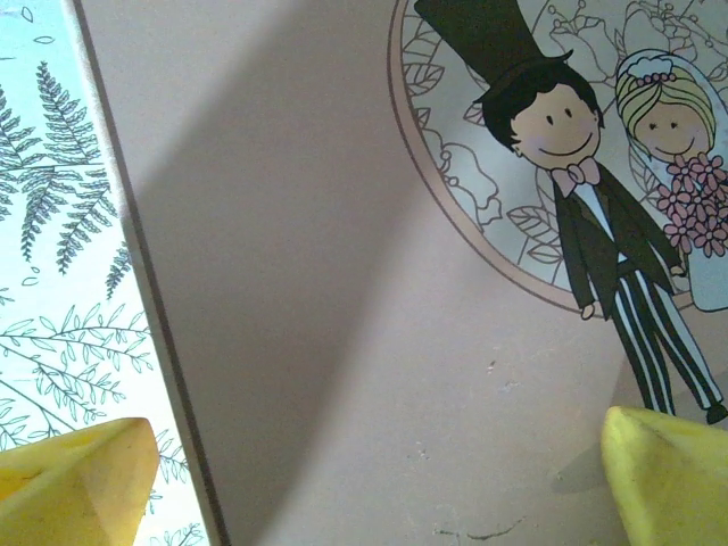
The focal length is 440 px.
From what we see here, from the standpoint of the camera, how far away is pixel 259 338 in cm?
8.8

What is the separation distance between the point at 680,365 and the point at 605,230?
36 millimetres

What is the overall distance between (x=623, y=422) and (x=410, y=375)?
4.2cm

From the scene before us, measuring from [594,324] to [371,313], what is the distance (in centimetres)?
5.2

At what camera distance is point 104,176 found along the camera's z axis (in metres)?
0.166

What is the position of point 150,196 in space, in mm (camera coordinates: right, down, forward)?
(-44, -16, 89)

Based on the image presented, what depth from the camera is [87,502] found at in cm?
7.4

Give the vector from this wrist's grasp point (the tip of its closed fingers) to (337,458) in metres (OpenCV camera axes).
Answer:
(-0.008, 0.002, -0.007)

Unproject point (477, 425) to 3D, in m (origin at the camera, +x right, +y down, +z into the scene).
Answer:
(0.023, 0.032, 0.091)

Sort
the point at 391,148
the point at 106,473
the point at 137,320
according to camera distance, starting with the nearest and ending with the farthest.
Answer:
the point at 106,473 → the point at 391,148 → the point at 137,320

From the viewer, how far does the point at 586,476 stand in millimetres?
93

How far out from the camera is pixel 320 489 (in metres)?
0.085

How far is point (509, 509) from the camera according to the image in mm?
90

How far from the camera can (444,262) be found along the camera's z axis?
97mm

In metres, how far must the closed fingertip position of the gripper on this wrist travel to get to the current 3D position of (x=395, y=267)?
0.036

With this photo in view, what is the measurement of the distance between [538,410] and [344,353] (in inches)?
1.71

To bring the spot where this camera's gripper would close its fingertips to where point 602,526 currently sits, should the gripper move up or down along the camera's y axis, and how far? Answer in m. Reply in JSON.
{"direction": "down", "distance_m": 0.018}

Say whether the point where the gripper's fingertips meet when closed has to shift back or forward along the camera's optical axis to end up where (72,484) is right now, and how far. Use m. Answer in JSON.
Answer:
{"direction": "back", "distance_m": 0.023}

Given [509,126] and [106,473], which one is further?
[509,126]

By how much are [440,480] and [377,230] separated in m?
0.053

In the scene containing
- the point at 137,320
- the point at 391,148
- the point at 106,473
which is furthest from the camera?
the point at 137,320

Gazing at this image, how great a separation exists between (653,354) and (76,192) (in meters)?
0.191

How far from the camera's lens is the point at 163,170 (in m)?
0.091

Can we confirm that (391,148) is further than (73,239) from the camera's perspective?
No

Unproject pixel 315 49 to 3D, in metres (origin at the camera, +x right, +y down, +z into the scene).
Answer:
(-0.012, -0.052, 0.102)

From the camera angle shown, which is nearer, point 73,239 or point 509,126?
point 509,126

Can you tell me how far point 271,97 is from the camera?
0.321 ft
